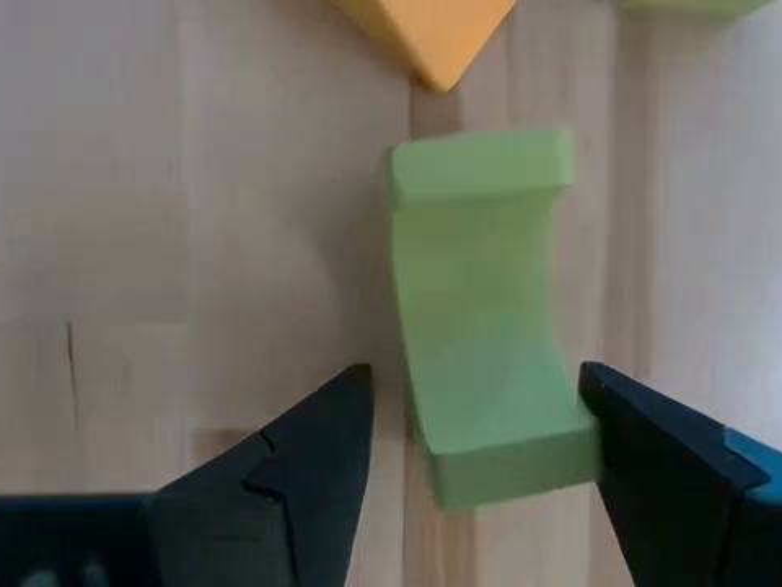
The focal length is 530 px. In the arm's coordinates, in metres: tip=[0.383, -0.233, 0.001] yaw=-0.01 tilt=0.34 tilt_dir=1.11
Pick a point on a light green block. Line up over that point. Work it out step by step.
Light green block: pixel (483, 310)
Where the gripper would land: (482, 384)
Error right in the picture ≈ -0.002 m
Error up in the picture ≈ 0.016 m
Picture right, in the arm's axes = (cos(yaw), sin(yaw)) = (cos(-0.01), sin(-0.01)) = (1.000, -0.010)
Picture up, in the arm's axes = (-sin(yaw), cos(yaw)) = (0.010, 1.000)
Move = error right × picture right + error up × picture up = -0.002 × (1.000, -0.010) + 0.016 × (0.010, 1.000) = (-0.002, 0.016) m
New position = tip + move = (0.383, -0.233) + (-0.002, 0.016) = (0.381, -0.217) m
Length of the move = √((-0.002)² + 0.016²) = 0.016 m
Already lined up (within 0.02 m)? 0.016 < 0.02, so yes
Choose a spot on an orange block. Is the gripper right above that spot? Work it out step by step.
Orange block: pixel (426, 30)
Where the gripper would land: (482, 384)
Error right in the picture ≈ -0.013 m
Error up in the picture ≈ 0.067 m
Picture right, in the arm's axes = (cos(yaw), sin(yaw)) = (cos(-0.01), sin(-0.01)) = (1.000, -0.010)
Picture up, in the arm's axes = (-sin(yaw), cos(yaw)) = (0.010, 1.000)
Move = error right × picture right + error up × picture up = -0.013 × (1.000, -0.010) + 0.067 × (0.010, 1.000) = (-0.012, 0.067) m
New position = tip + move = (0.383, -0.233) + (-0.012, 0.067) = (0.371, -0.166) m
Length of the move = √((-0.012)² + 0.067²) = 0.068 m
Lined up (within 0.02 m)? 0.068 ≥ 0.02, so no
